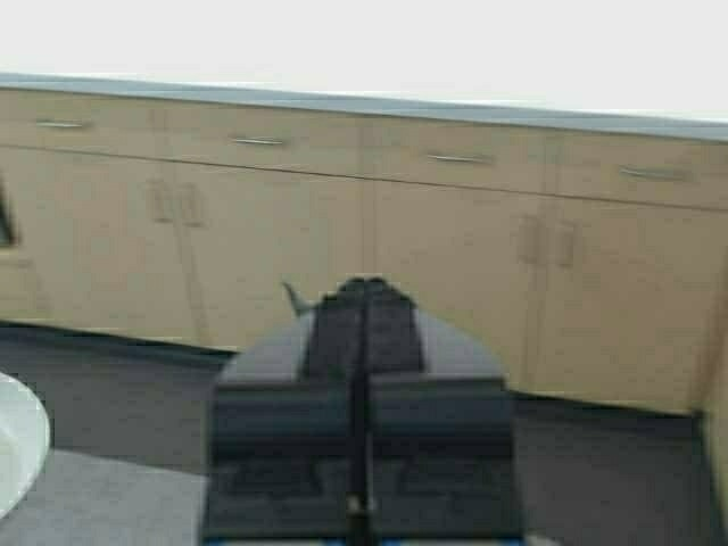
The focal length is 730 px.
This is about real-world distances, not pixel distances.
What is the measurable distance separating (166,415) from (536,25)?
1.258 metres

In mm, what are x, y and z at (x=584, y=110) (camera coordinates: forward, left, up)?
(1381, -356, 271)

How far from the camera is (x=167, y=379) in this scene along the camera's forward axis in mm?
1913

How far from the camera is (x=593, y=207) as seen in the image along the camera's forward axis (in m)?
1.475

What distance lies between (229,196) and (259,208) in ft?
0.245

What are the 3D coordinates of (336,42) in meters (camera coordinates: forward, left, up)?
(1.538, 0.125, 0.446)

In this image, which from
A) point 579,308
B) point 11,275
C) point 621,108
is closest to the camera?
point 621,108

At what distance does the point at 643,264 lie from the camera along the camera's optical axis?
151.9 cm

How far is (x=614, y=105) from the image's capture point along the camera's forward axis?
4.780 feet

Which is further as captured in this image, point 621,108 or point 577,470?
point 577,470

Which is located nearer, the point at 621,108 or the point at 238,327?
the point at 621,108

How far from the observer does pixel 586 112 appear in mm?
1377

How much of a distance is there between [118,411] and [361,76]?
1.024 metres

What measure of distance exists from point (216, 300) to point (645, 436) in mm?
1081

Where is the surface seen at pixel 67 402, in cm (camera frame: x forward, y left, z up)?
(185.0, 83.3, -37.7)

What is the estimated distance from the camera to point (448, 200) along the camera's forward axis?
1.535m

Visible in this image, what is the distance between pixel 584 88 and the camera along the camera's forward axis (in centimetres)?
146.9

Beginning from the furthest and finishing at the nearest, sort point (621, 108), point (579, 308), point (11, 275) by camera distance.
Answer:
point (11, 275), point (579, 308), point (621, 108)

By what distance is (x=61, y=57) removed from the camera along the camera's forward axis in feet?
5.465

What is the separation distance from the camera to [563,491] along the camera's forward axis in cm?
158.8

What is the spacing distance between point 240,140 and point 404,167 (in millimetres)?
358

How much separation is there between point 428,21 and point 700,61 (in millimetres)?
543
